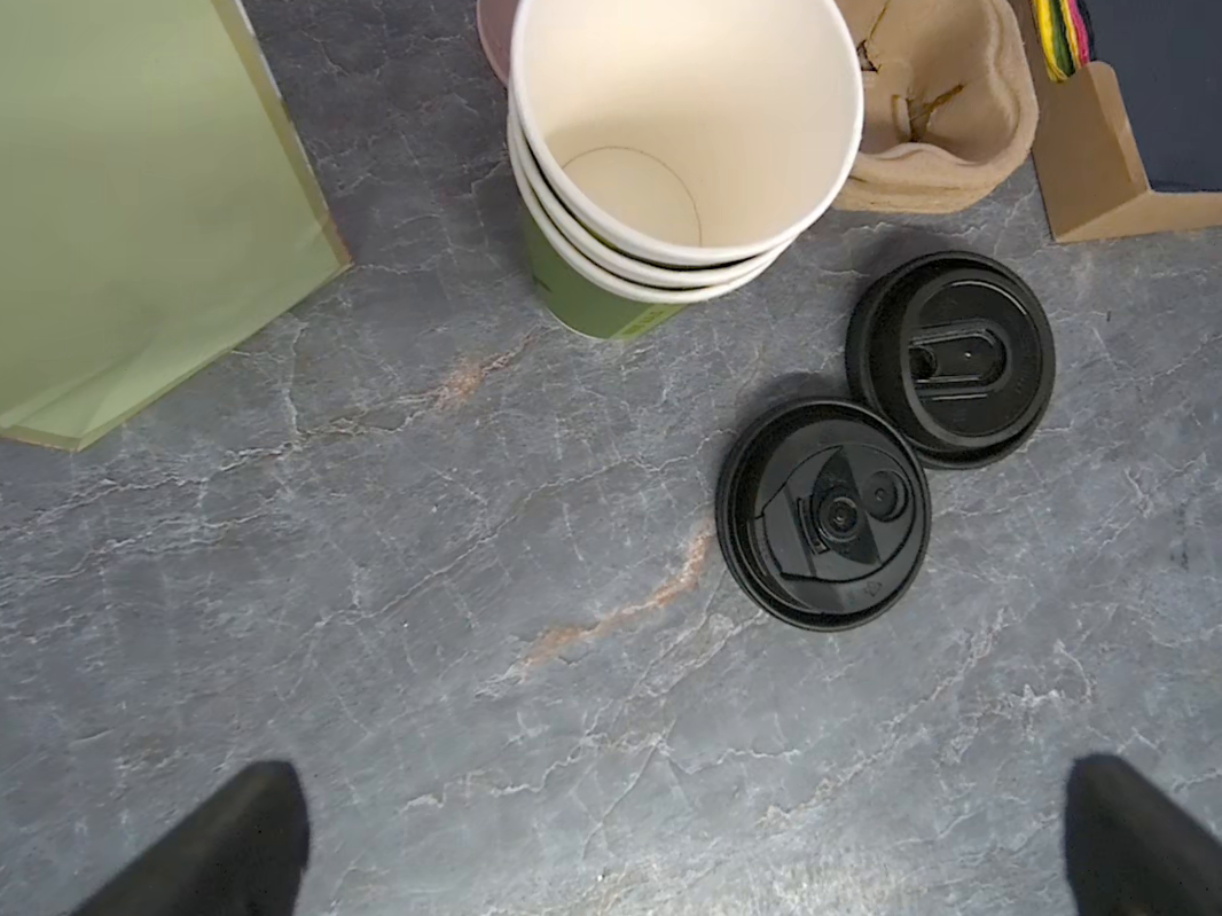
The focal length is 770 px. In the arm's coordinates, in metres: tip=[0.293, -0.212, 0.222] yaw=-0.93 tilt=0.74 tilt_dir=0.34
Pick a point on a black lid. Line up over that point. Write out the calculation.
Black lid: pixel (948, 338)
Where the gripper would land: (515, 648)
Error right in the image ~ 0.173 m
Error up in the image ~ 0.114 m
Image right, in the arm's axes = (cos(yaw), sin(yaw)) = (cos(-0.93), sin(-0.93)) = (0.598, -0.802)
Image up, in the arm's axes = (-sin(yaw), cos(yaw)) = (0.802, 0.598)
Move = error right * image right + error up * image up = 0.173 * (0.598, -0.802) + 0.114 * (0.802, 0.598) = (0.195, -0.071) m
Target = tip + move = (0.293, -0.212) + (0.195, -0.071) = (0.488, -0.283) m
Distance to move = sqrt(0.195**2 + (-0.071)**2) = 0.208 m
Lined up before the move (within 0.02 m)? 0.208 >= 0.02, so no
